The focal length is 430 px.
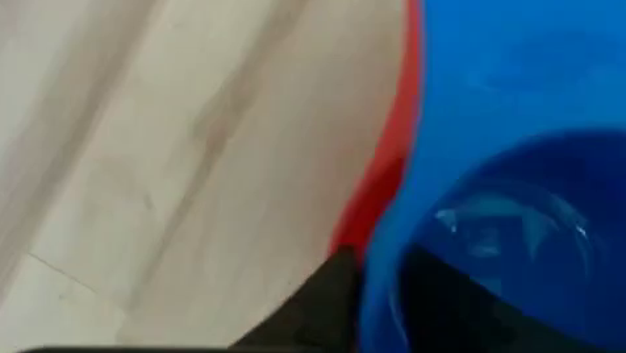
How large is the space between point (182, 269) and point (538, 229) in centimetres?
13.1

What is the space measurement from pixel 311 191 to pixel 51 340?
120mm

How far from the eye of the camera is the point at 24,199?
0.173m

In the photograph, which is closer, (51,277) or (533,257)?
(533,257)

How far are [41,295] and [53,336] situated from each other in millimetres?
17

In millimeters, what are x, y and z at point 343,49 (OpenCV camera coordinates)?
(12, -47, 160)

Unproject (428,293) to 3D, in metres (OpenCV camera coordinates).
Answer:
(0.022, 0.022, 0.079)

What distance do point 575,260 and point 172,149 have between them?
0.493 feet

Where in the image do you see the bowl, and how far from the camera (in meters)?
(501, 231), 0.141 meters

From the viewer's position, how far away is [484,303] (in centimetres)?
7.0

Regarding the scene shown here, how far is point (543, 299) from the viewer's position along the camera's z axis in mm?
139

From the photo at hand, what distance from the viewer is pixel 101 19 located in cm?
16.9

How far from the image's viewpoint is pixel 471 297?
0.072 meters

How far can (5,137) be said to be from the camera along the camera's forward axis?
173 mm

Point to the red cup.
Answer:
(372, 199)

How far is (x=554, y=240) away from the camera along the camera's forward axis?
0.140 meters

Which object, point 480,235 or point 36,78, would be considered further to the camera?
point 36,78

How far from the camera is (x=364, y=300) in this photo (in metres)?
0.083
